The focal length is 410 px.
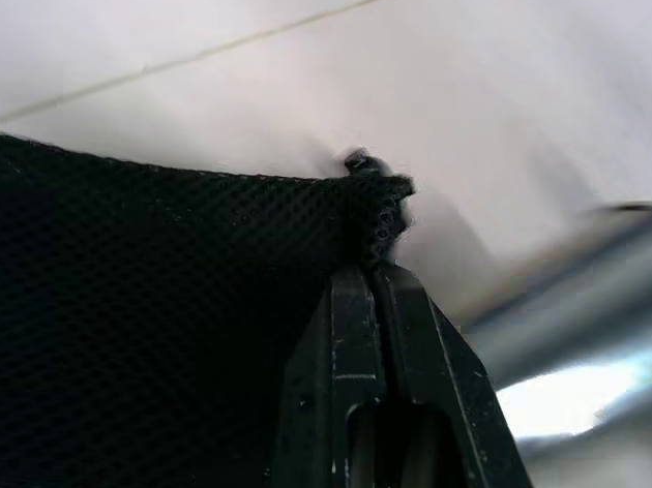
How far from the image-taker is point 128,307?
10.3 centimetres

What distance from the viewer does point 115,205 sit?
11.4cm

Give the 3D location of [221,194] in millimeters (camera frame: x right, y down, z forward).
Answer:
(-30, -14, 119)

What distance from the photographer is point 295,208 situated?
11.8 centimetres

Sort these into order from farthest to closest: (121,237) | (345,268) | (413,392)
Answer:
1. (121,237)
2. (345,268)
3. (413,392)

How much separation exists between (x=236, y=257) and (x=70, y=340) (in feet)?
0.14

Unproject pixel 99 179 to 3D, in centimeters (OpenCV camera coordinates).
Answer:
(-6.5, -1.9, 11.6)

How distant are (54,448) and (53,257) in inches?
1.81

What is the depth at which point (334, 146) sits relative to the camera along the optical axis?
0.567 feet

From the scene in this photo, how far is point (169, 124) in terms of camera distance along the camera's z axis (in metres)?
0.15

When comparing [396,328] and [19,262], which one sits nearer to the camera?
[396,328]

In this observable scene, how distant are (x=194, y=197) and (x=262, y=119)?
2.46 inches

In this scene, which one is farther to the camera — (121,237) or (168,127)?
(168,127)

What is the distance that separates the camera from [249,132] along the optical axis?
0.523ft

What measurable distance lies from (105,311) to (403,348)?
7.8cm

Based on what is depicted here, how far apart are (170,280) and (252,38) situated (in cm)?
12.6

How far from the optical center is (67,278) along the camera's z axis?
103 millimetres

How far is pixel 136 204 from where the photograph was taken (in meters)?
0.12

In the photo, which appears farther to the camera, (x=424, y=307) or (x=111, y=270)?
(x=111, y=270)

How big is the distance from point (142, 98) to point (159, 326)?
0.09 metres

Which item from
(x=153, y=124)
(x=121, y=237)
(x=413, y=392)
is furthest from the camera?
(x=153, y=124)

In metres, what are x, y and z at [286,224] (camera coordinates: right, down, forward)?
(-0.011, -0.005, 0.115)

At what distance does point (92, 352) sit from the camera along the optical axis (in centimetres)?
9.7
